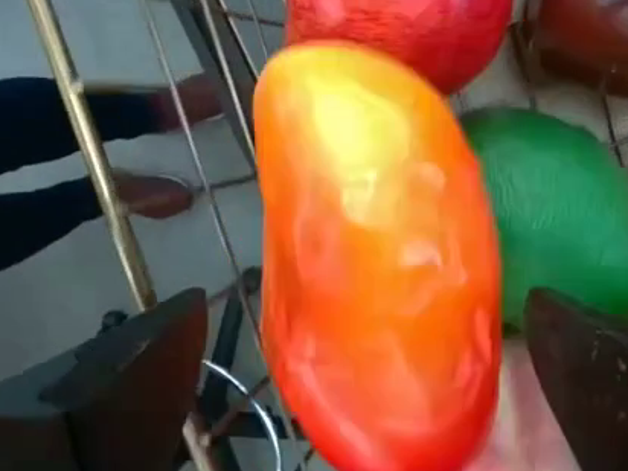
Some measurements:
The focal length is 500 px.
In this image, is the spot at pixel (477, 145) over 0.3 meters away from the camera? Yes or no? No
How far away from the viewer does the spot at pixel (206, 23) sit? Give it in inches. It's roughly 8.6 inches from the lens.
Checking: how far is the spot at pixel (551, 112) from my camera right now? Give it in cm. Its depth is about 18.8 centimeters.
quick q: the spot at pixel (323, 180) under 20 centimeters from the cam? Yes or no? Yes
